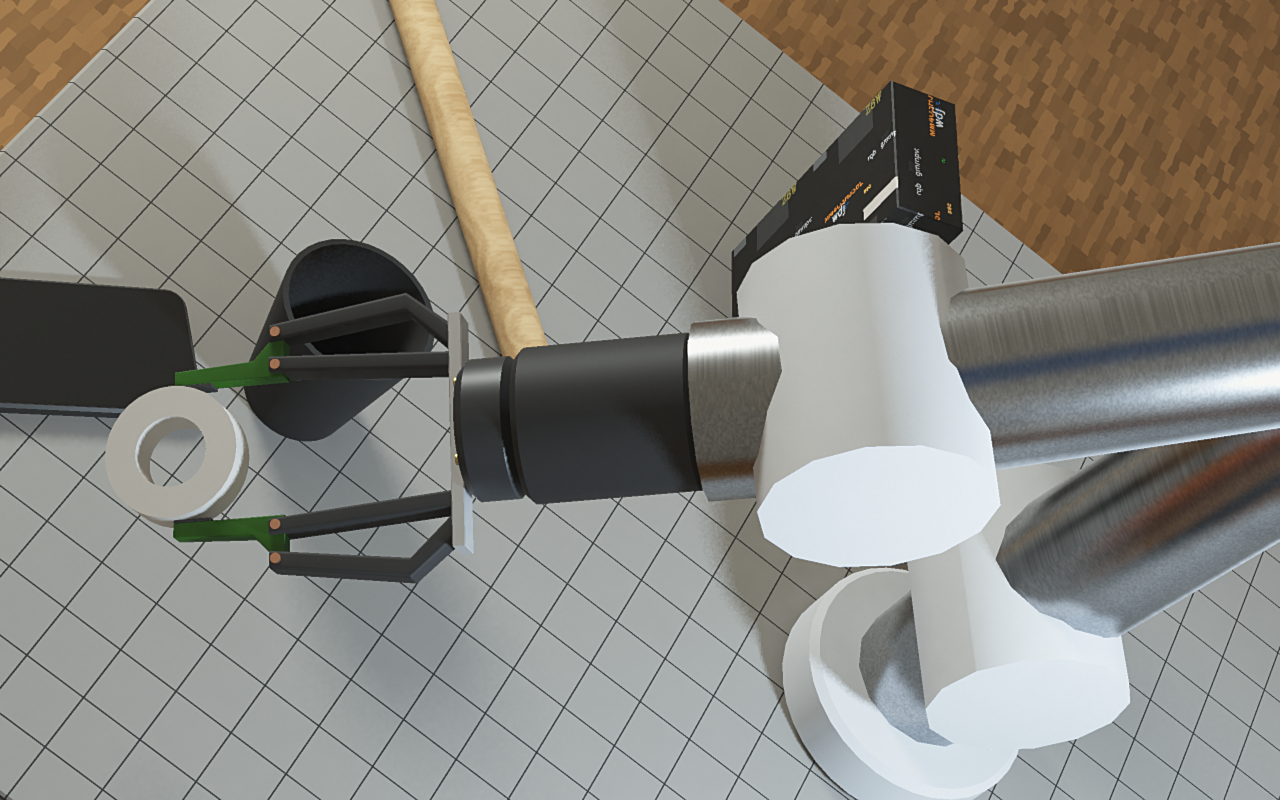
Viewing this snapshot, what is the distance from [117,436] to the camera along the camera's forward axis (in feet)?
4.017

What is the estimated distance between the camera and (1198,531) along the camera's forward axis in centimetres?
127.2

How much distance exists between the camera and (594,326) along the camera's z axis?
4.985 feet

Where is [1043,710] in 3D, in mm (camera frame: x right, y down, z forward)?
(198, 152, 1372)

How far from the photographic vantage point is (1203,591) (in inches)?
64.74

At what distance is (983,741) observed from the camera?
4.589ft

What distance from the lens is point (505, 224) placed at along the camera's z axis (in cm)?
149.2

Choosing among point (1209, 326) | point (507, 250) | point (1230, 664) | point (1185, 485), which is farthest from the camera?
point (1230, 664)

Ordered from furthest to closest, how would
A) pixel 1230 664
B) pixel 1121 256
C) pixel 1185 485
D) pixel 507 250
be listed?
pixel 1121 256
pixel 1230 664
pixel 507 250
pixel 1185 485

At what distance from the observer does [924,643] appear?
137.3cm

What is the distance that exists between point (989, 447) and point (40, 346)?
0.470 meters

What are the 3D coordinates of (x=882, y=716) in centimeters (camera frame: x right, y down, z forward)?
(12.4, 16.2, 143.1)

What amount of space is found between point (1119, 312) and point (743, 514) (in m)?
0.392

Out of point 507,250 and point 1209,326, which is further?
point 507,250

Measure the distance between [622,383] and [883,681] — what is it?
325 mm

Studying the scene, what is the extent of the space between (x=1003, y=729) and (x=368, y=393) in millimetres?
356

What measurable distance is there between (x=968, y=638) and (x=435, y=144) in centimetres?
40.9

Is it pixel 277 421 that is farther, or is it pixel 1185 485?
pixel 277 421

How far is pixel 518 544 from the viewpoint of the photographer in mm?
1420

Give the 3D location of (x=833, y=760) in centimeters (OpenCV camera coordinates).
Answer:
(9.9, 18.4, 142.7)

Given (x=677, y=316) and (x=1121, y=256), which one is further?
(x=1121, y=256)

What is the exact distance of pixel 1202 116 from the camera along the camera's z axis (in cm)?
313.7

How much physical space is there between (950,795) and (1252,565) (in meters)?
0.339
